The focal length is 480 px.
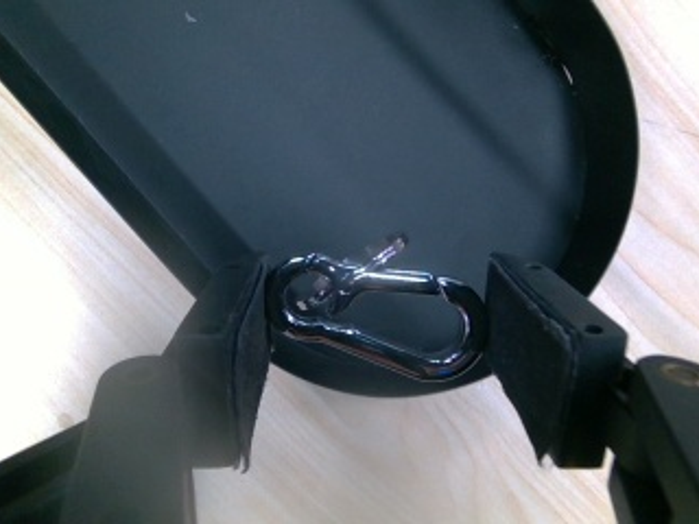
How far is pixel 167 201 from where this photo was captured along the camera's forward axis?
0.175 metres

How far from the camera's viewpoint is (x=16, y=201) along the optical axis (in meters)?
0.174

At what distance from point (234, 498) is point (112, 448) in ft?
0.498

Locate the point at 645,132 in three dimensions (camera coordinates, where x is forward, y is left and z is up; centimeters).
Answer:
(18.5, -11.4, 5.0)

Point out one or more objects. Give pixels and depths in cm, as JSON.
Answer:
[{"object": "shiny metal carabiner", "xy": [370, 317], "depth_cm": 18.1}]

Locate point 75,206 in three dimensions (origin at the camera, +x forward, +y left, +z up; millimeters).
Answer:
(175, 103, 21)

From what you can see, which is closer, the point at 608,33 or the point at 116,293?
the point at 608,33

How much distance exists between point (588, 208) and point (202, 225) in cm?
14.2

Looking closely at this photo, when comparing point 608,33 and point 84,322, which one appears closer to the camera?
point 608,33

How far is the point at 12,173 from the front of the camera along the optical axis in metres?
0.173

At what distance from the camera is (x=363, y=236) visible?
0.587ft

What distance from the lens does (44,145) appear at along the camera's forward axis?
173 mm

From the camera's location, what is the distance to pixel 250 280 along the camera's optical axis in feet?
0.288

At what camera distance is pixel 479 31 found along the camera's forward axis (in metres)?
0.173

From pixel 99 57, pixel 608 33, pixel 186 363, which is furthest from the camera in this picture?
pixel 99 57

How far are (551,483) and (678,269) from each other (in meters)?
0.099

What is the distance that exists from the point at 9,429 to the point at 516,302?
195mm

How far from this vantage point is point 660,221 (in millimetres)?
188
